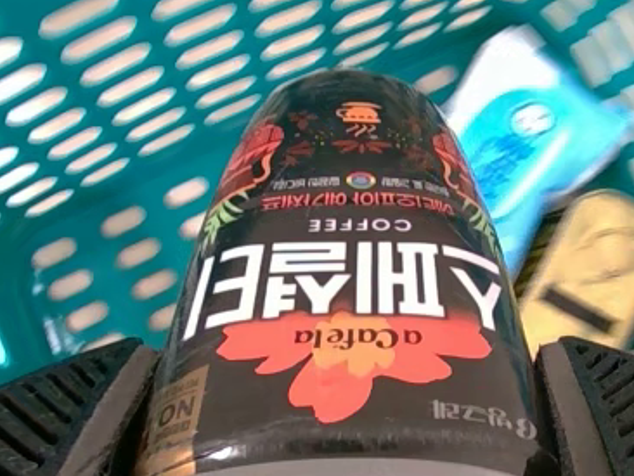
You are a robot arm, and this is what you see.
Query: How far away from the viewer does point (534, 445) sit (cm)?
Result: About 8.9 cm
Query: Looking at this photo, what's the depth of the coffee bottle seen at (352, 317) (cm)?
Result: About 9.9 cm
Query: Say the depth of point (399, 213). Measure in cm.
Result: About 11.5 cm
Query: Tell me the distance between the camera and point (537, 94). Measure in cm.
Result: About 31.9 cm
Query: How far does the camera sit from point (103, 367) (cm)?
Result: About 11.1 cm
